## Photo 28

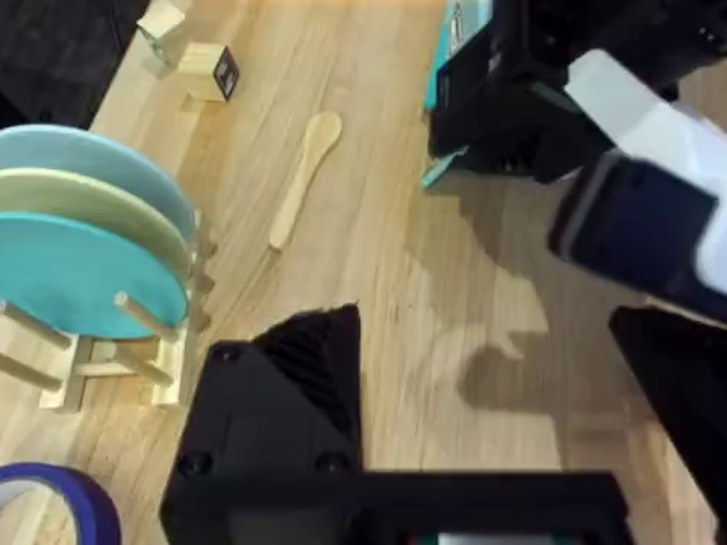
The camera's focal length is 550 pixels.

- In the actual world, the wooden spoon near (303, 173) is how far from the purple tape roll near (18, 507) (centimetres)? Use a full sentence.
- Measured point to point, the wooden spoon near (303, 173) and the purple tape roll near (18, 507) are 25.9 centimeters apart.
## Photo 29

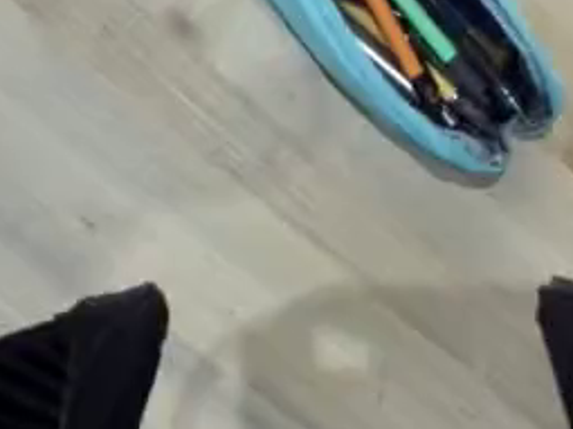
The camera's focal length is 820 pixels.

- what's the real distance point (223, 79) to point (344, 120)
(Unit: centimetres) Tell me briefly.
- The distance separating point (223, 79) and point (344, 120) is roughly 7.7 centimeters.
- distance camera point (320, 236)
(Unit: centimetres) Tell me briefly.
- Point (320, 236) appears at a camera distance of 49.9 centimeters.
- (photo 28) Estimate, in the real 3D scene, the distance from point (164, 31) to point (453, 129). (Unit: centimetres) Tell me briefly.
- The estimated distance from point (453, 129) to point (164, 31) is 26.0 centimeters.
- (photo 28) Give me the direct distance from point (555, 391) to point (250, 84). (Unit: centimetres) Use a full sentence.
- Measured point to point, point (555, 391) and point (250, 84) are 30.8 centimeters apart.
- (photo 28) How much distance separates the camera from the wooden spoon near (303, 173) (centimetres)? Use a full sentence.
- The wooden spoon near (303, 173) is at a depth of 37.4 centimeters.
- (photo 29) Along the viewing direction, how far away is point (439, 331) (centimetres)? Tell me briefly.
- The z-distance from the camera to point (439, 331) is 49.6 centimeters.
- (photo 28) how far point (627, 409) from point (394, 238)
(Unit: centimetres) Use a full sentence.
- A string stretched from point (627, 409) to point (394, 238) would measure 16.2 centimeters.
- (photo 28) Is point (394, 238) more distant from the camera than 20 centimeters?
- Yes.
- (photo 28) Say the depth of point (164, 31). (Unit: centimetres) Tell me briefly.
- The depth of point (164, 31) is 41.8 centimeters.
